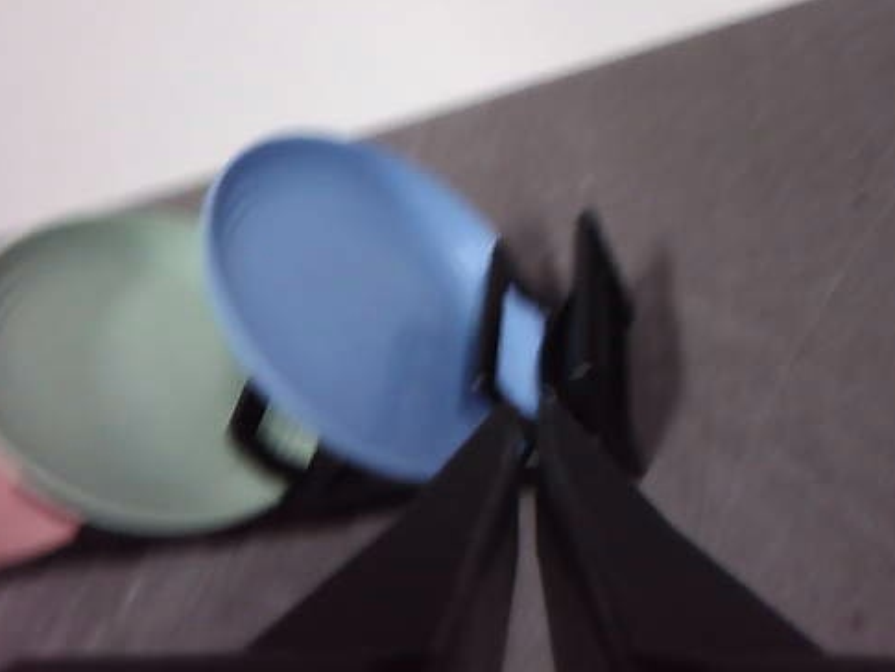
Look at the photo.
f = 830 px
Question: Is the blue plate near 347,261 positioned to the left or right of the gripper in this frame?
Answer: That's left.

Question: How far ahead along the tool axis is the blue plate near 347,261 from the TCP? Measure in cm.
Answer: Something like 28.0 cm.

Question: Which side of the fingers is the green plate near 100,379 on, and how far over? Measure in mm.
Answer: Something like 224 mm to the left.

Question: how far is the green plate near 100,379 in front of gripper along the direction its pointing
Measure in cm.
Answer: About 28.0 cm, forward only.

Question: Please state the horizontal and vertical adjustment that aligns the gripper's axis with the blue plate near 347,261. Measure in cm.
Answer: You'd move 8.9 cm to the left and 9.4 cm down.

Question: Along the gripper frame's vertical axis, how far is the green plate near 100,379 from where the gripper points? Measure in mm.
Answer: You'd move 161 mm down.

